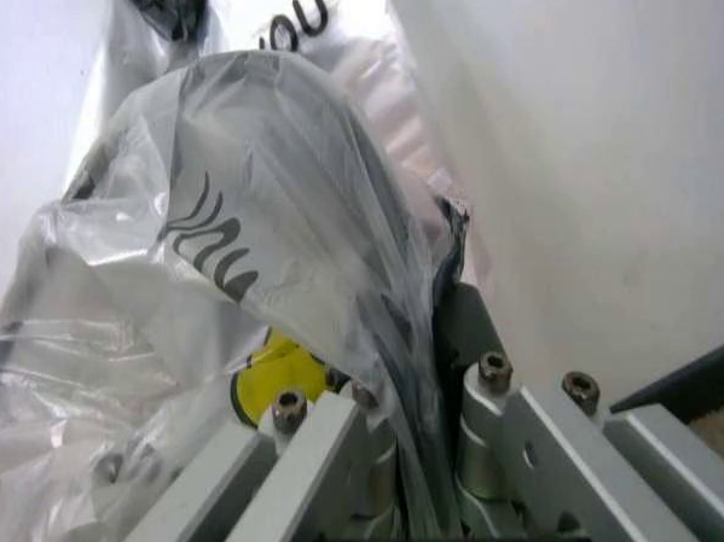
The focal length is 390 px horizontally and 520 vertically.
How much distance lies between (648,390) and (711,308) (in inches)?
3.66

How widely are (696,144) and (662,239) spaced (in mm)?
76

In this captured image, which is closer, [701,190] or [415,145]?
[415,145]

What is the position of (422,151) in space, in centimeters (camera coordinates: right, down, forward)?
(5.2, -7.7, 33.9)

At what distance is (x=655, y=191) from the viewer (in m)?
0.410

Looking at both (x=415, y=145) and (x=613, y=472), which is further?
(x=415, y=145)

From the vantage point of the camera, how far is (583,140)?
0.405 m

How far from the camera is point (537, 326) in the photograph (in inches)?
17.23

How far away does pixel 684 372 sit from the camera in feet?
1.445

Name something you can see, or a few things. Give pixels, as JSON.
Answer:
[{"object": "bag", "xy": [241, 225]}]

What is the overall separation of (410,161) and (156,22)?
0.815 ft

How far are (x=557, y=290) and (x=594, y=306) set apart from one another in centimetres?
4.3

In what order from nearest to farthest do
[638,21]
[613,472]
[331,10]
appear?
[613,472], [331,10], [638,21]

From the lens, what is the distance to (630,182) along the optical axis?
41.0cm

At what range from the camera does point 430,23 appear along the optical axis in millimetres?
396

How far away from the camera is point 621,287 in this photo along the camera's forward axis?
42.8 cm

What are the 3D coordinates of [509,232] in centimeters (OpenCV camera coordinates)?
(15.9, -3.1, 42.6)

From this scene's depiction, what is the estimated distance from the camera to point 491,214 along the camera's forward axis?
0.428 m
